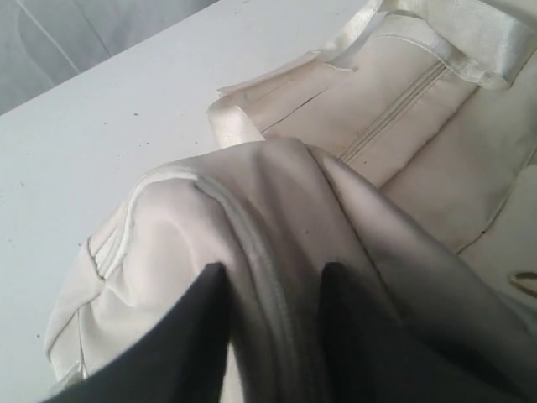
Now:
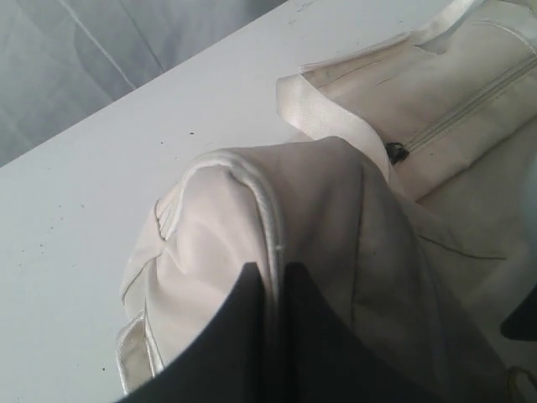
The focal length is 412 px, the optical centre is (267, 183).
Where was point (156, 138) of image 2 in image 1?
[100, 121]
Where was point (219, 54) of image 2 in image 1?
[166, 42]
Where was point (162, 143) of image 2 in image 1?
[106, 125]
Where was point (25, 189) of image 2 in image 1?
out of view
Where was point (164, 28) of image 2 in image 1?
[111, 16]
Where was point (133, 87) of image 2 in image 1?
[78, 72]
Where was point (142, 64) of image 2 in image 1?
[89, 51]
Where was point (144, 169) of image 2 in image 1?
[87, 150]
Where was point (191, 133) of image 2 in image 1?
[135, 116]
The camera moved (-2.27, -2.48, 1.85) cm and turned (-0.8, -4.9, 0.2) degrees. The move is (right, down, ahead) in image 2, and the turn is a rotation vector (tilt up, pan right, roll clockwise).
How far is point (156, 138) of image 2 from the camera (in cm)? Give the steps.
Match in image 1: (100, 121)
Lens distortion: small
Without the rotation = (100, 121) rotated by (0.8, 4.9, -0.2) degrees = (139, 118)
Shift in y = 118 - 138 = -20 px
Pixels from centre = 118 - 183 = -65 px
Depth = (focal length * move down - pixels from centre * move ahead) / shift = (412 * (-2.48) - (-65) * 1.85) / (-20) = (-1021.76 - (-120.25)) / (-20) = -901.51 / (-20) = 45.1 cm
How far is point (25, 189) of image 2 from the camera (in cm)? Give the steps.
Match in image 1: out of view, so can't triangulate
Estimated depth: about 45.8 cm
